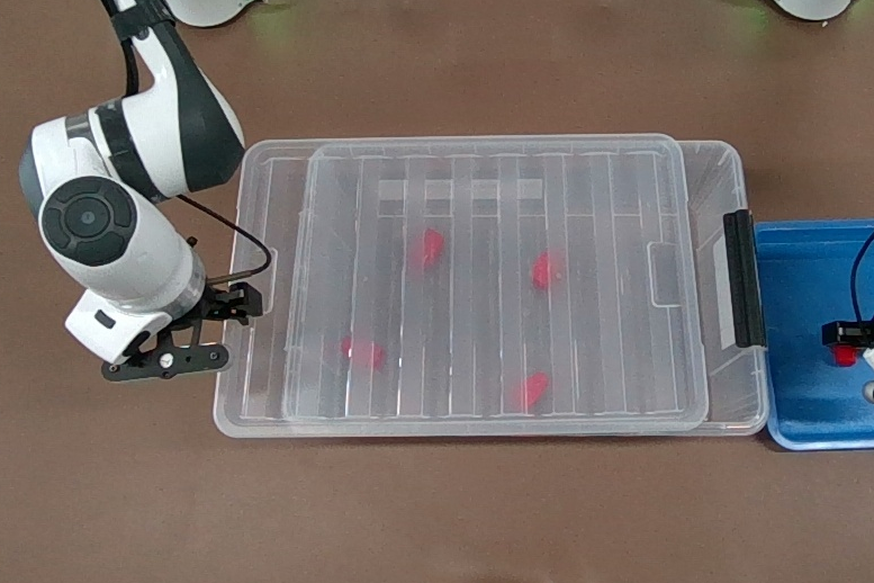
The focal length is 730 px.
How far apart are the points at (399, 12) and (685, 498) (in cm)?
93.3
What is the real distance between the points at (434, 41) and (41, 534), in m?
0.962
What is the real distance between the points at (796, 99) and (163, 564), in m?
1.210
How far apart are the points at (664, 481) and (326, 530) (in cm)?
47.7
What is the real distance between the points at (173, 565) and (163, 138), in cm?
65.7
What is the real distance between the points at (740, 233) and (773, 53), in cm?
47.4
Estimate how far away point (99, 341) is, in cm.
68.4
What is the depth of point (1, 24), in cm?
130.8
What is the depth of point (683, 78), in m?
1.251
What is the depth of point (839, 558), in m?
0.983
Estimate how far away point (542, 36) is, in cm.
127.6
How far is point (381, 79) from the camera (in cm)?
126.0
